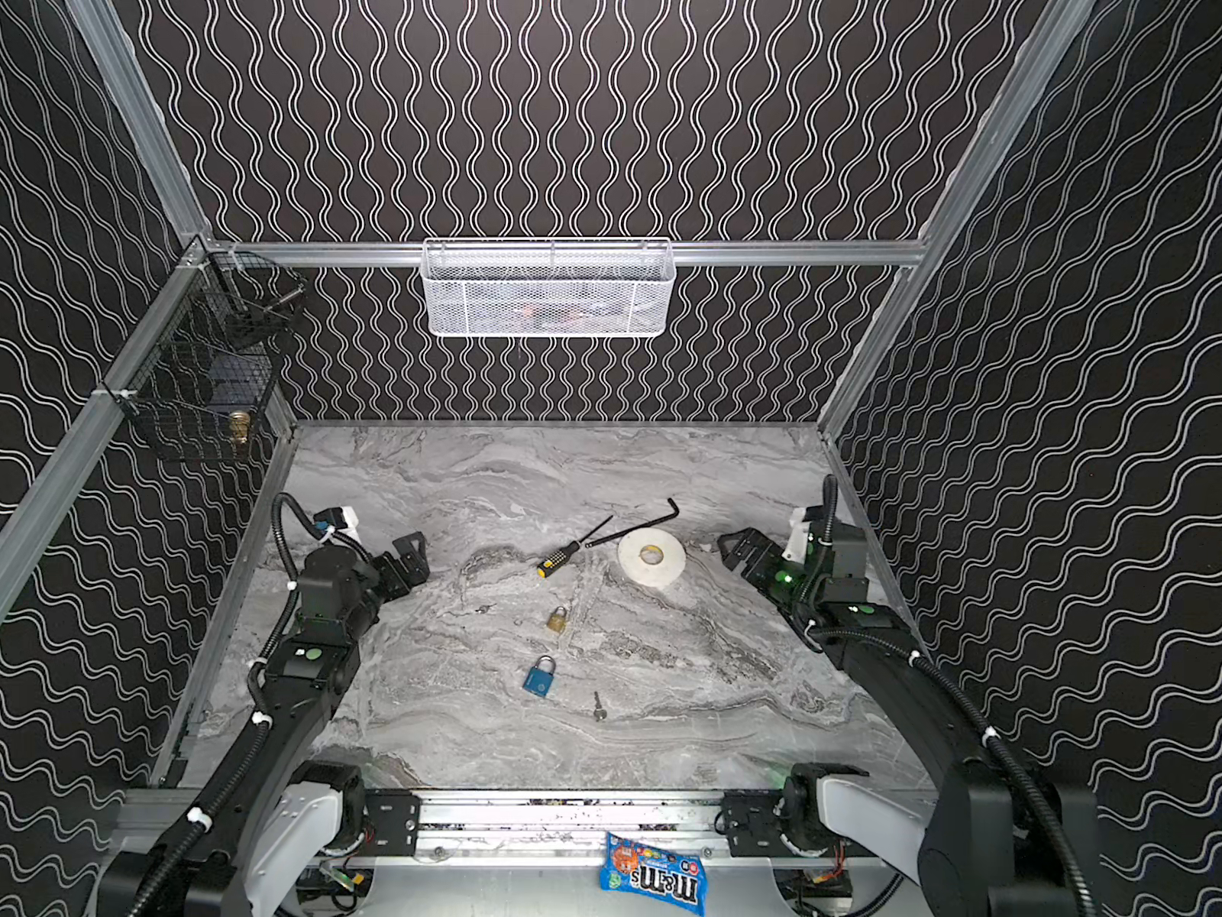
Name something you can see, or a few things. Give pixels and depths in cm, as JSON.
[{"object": "black hex key", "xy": [670, 502], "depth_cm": 109.6}]
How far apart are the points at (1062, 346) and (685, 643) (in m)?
0.625
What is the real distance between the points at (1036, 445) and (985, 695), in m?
0.367
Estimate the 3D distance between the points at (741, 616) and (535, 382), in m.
0.601
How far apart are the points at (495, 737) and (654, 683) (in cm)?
25.5
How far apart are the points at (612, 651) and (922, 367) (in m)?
0.711
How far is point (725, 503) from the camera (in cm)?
110.2
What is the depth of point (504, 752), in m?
0.822
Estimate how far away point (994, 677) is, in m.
0.813
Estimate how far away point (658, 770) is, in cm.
80.2
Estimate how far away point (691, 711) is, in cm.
85.3
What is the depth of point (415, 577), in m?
0.754
